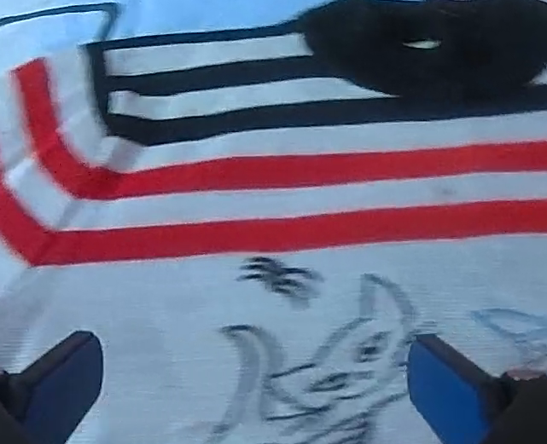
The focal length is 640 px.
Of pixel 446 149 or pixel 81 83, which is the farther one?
pixel 81 83

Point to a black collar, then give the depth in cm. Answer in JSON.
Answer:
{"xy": [432, 46], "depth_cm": 32.2}

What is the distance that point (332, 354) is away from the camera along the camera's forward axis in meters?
0.214

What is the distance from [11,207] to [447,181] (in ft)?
0.625

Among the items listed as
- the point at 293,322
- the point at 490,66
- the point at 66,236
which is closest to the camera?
the point at 293,322

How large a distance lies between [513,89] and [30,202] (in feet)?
0.776

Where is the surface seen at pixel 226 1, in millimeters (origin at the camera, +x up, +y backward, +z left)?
(137, -376, 29)

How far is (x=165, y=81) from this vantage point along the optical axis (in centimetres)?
32.3

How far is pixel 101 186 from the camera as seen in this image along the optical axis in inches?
10.81

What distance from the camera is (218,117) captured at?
0.988 ft

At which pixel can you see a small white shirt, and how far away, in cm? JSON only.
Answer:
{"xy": [359, 178], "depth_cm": 26.7}

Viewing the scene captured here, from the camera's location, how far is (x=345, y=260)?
239 millimetres

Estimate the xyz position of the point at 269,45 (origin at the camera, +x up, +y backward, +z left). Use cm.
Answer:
(9.5, -33.5, 0.2)

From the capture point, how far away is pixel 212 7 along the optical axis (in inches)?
14.73

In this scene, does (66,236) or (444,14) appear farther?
(444,14)

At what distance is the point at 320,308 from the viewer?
0.742 feet

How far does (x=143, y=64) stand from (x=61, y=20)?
96 millimetres

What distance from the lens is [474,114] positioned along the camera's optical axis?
0.287 meters

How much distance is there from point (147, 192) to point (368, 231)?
3.76 inches
